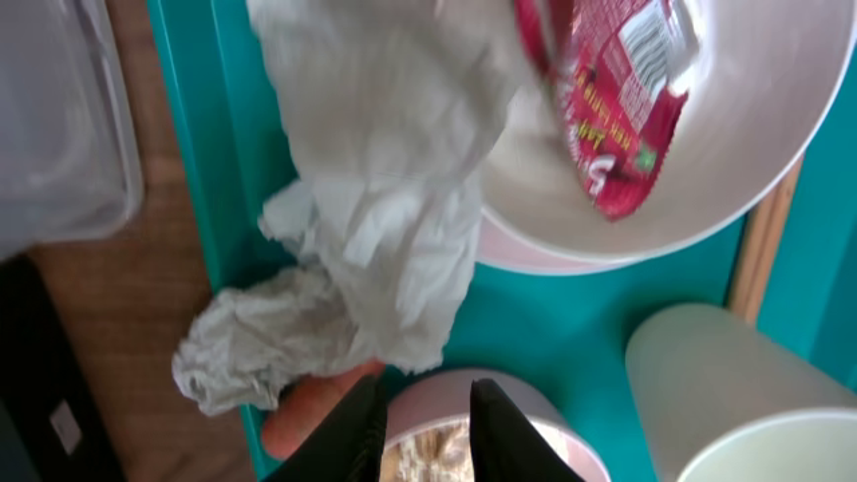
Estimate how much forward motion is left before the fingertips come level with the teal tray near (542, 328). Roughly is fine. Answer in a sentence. Ignoring sideways offset, the teal tray near (542, 328) is ahead of the fingertips along the gripper's axis by 4 in.
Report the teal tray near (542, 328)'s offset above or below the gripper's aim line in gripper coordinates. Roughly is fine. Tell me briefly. Move the gripper 2 in down.
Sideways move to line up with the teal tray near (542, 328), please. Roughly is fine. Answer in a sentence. Centering the tool tip on the teal tray near (542, 328) calls for a sideways translation of 2 in to the right.
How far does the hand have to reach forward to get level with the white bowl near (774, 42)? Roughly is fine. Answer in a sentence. In the pointing direction, the distance still to close between the jaws and the white bowl near (774, 42) is 3 in.
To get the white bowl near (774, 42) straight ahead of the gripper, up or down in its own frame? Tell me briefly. It's up in the gripper's frame.
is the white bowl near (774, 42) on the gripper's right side yep
